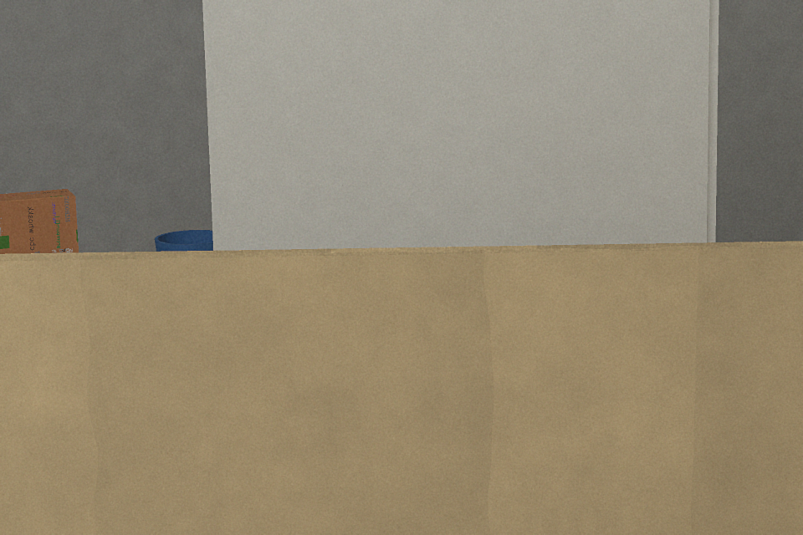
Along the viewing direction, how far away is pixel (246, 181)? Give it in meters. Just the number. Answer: 1.58
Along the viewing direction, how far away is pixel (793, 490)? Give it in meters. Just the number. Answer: 1.15
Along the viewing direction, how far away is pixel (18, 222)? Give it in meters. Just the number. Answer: 1.71
